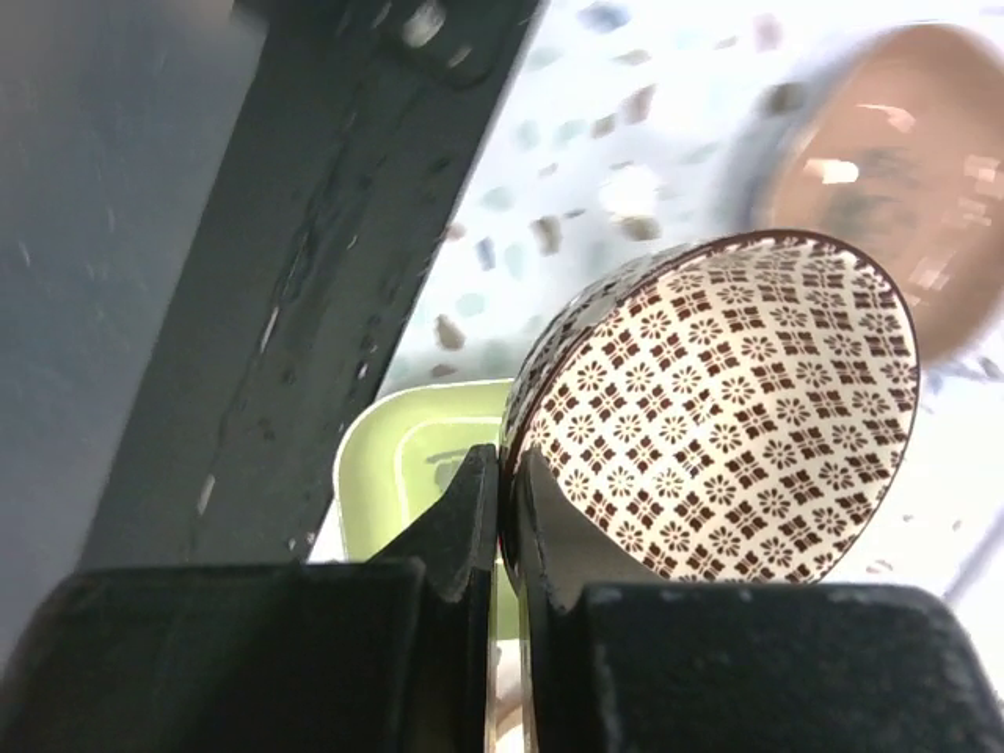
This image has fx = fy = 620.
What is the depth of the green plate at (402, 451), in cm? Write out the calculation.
Actual span ≈ 9.7 cm
Opposite edges: (340, 509), (485, 381)
Apparent span = √((485 − 340)² + (509 − 381)²) = 193 px
Distance from the camera = focal length × actual span ÷ apparent span = 620 × 9.7 ÷ 193 = 31.2 cm
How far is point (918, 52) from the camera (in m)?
0.292
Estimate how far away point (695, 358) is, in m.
0.160
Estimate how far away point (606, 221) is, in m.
0.325
